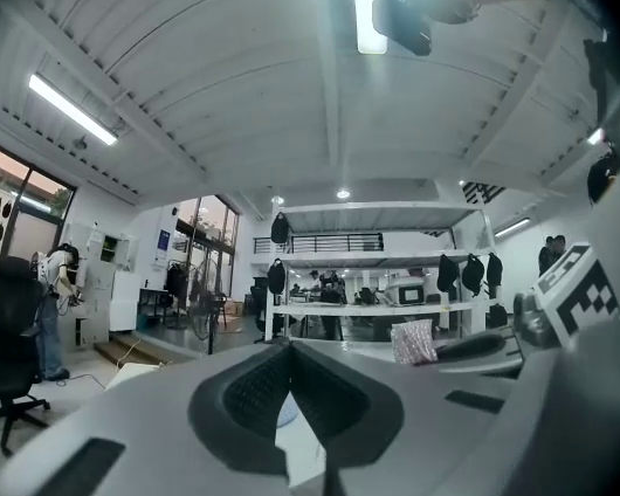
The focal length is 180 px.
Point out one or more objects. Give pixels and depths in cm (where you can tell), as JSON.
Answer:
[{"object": "sparkly scrubber", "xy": [414, 342], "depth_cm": 15.2}, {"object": "black office chair", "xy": [2, 355]}, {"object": "white table", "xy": [297, 446]}]

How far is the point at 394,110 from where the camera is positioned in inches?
59.18

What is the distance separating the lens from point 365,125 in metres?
1.720

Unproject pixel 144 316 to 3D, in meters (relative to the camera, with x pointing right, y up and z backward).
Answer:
(-2.981, -1.236, -2.267)

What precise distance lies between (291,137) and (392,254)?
165.5 cm

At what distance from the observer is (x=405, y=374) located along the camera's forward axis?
6.1 cm

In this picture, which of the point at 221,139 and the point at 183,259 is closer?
the point at 221,139

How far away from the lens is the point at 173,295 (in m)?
3.234

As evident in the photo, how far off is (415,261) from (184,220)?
4.963 metres

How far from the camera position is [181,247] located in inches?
150.24

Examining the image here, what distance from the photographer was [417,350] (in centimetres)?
14.7

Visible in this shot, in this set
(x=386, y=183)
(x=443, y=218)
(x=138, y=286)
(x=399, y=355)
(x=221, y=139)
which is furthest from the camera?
(x=386, y=183)

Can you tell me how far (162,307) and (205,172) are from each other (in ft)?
9.790

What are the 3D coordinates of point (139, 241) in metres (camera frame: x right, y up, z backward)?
(-3.217, 0.166, -2.486)

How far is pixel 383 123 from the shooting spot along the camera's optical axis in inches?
65.69

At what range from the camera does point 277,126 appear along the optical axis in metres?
1.715

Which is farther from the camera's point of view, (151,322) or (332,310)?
(151,322)

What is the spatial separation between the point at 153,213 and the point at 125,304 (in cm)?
199.3
